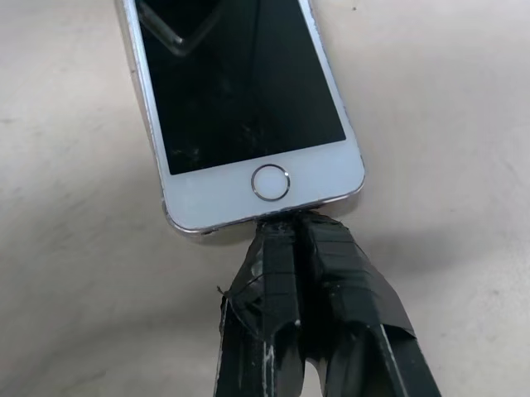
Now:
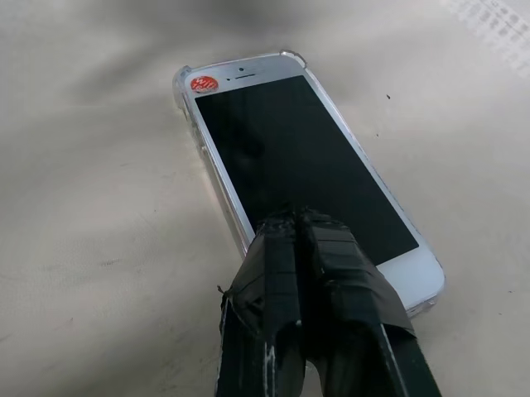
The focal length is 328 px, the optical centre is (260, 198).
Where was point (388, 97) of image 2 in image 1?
[355, 4]
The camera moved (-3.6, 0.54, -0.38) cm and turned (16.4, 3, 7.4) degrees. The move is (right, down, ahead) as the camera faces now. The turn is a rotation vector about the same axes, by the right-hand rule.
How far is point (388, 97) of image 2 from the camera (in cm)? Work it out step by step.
Match in image 1: (355, 4)
Lens distortion: small
Corrected for the turn = (355, 4) rotated by (-16.4, -3, -7.4) degrees = (310, 108)
Disparity in x = 310 − 388 = -78 px
Pixels from centre = 310 − 260 = 50 px
Depth = (focal length × move right − pixels from centre × move ahead) ÷ disparity = (328 × (-3.6) − 50 × (-0.38)) ÷ (-78) = (-1180.8 − (-19)) ÷ (-78) = -1161.8 ÷ (-78) = 14.9 cm
